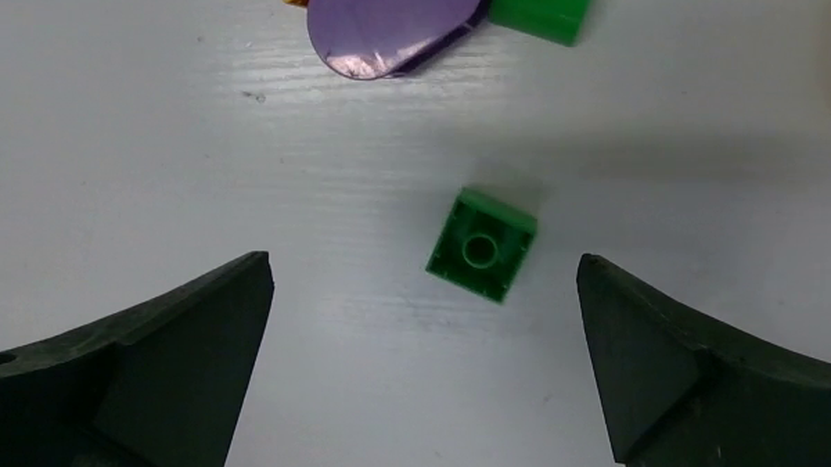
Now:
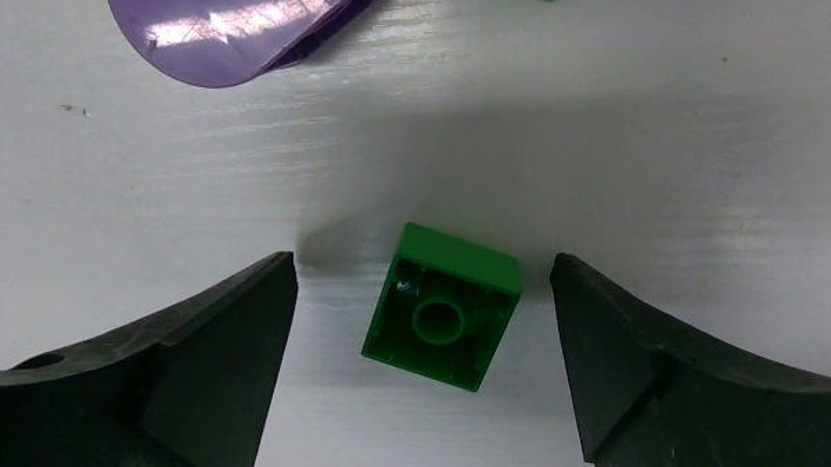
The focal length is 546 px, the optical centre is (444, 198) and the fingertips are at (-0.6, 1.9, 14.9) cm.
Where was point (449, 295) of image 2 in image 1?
[488, 233]
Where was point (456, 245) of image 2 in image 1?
[496, 202]
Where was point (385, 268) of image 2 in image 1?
[445, 217]
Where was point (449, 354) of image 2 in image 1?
[485, 275]
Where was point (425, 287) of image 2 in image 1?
[473, 227]
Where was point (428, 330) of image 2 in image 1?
[472, 257]
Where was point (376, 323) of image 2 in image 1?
[437, 249]
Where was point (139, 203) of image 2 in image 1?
[284, 164]
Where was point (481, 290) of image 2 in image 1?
[510, 228]
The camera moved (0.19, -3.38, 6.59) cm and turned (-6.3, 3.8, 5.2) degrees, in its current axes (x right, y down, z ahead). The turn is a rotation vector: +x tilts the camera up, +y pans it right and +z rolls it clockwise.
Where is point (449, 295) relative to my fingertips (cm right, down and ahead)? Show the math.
Match in image 1: (488, 233)
Lens distortion: small
Corrected for the turn = (488, 233) rotated by (6.3, -3.8, -5.2) degrees = (452, 170)
Disparity in y = 170 − 295 = -125 px
Pixels from centre = 170 − 198 = -28 px
Depth = (focal length × move down − pixels from centre × move ahead) / disparity = (546 × (-3.38) − (-28) × 6.59) / (-125) = (-1845.48 − (-184.52)) / (-125) = -1660.96 / (-125) = 13.3 cm
Right of the camera = (x − centre x) × depth / focal length = (449 − 444) × 13.3 / 546 = 0.1 cm
Down from the camera = (y − centre y) × depth / focal length = (295 − 198) × 13.3 / 546 = 2.4 cm
Offset = (right, down, depth) − fingertips = (0.1, 2.4, 13.3) − (-0.6, 1.9, 14.9) = (0.7, 0.5, -1.6) cm
Between the fingers? yes
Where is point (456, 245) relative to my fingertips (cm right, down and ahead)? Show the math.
Match in image 1: (496, 202)
Lens distortion: small
Corrected for the turn = (496, 202) rotated by (6.3, -3.8, -5.2) degrees = (457, 139)
Disparity in y = 139 − 245 = -106 px
Pixels from centre = 139 − 198 = -59 px
Depth = (focal length × move down − pixels from centre × move ahead) / disparity = (546 × (-3.38) − (-59) × 6.59) / (-106) = (-1845.48 − (-388.81)) / (-106) = -1456.67 / (-106) = 13.7 cm
Right of the camera = (x − centre x) × depth / focal length = (456 − 444) × 13.7 / 546 = 0.3 cm
Down from the camera = (y − centre y) × depth / focal length = (245 − 198) × 13.7 / 546 = 1.2 cm
Offset = (right, down, depth) − fingertips = (0.3, 1.2, 13.7) − (-0.6, 1.9, 14.9) = (0.9, -0.7, -1.2) cm
Between the fingers? maybe
